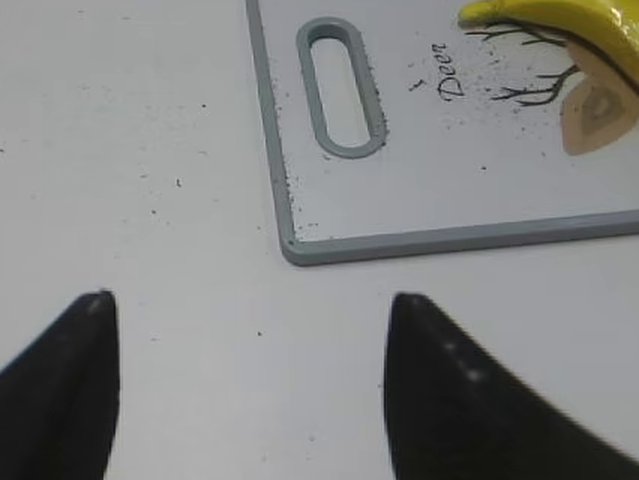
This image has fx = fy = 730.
1. Does the cutting board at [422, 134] appear on the left or right relative to the tool tip?
right
2. How far off is the cutting board from whoever took this picture? [cm] Just the number.
40.7
